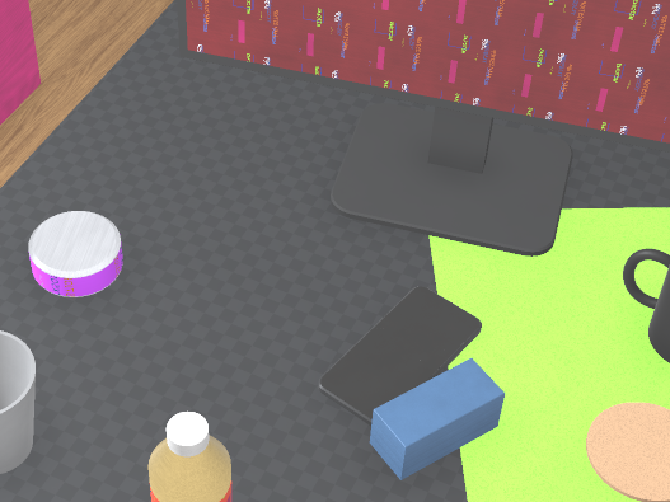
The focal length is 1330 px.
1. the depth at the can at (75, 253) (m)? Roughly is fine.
~1.2 m
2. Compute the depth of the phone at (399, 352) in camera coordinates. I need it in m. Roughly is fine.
~1.2 m
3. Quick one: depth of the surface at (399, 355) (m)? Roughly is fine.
~1.2 m
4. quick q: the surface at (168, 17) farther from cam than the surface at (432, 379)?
Yep
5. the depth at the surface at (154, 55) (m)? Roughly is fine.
~1.5 m
